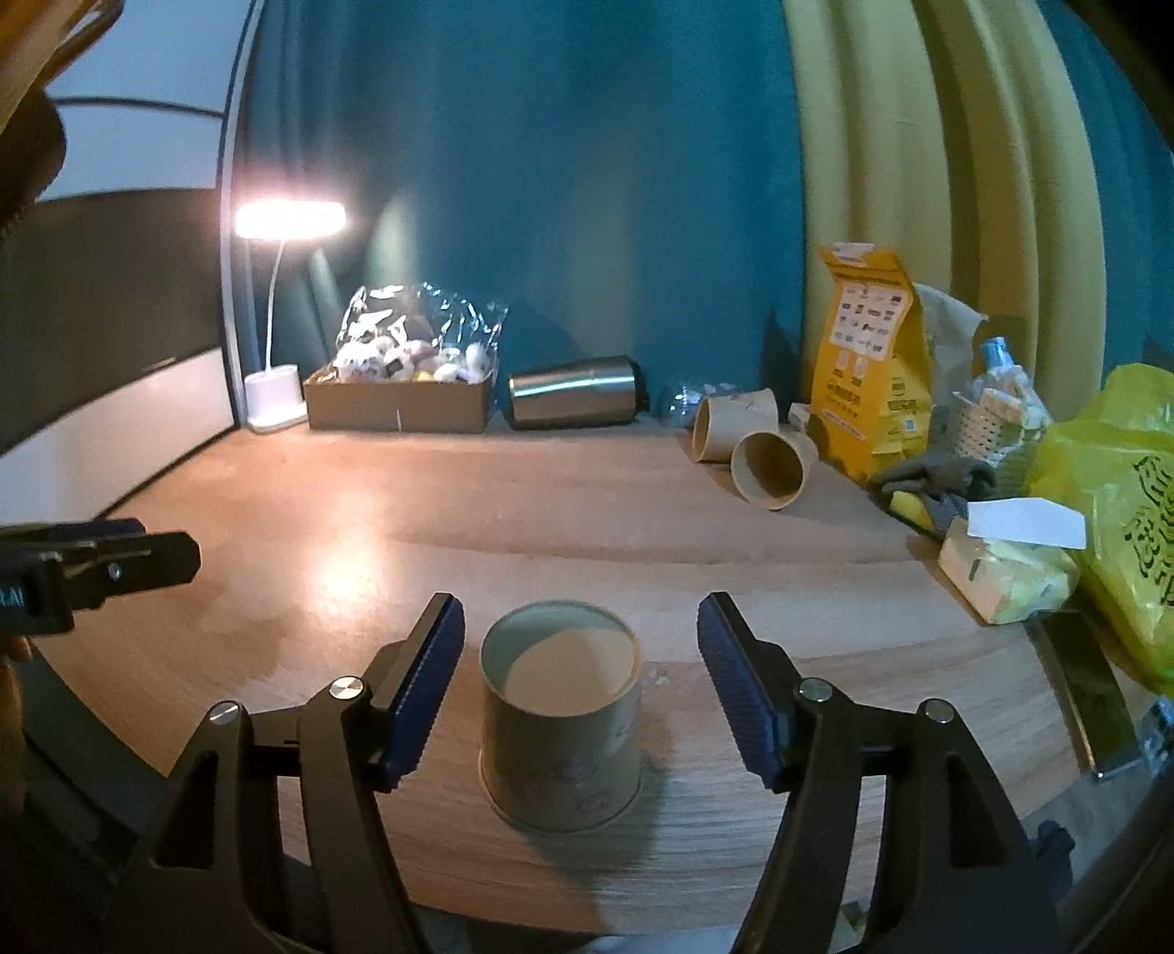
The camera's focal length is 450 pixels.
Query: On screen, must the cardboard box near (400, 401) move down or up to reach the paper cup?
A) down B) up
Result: A
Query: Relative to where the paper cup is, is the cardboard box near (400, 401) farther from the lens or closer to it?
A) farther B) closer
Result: A
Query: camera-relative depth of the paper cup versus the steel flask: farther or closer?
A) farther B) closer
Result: B
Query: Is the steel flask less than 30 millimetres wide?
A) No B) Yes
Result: A
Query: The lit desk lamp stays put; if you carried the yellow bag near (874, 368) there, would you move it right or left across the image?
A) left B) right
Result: A
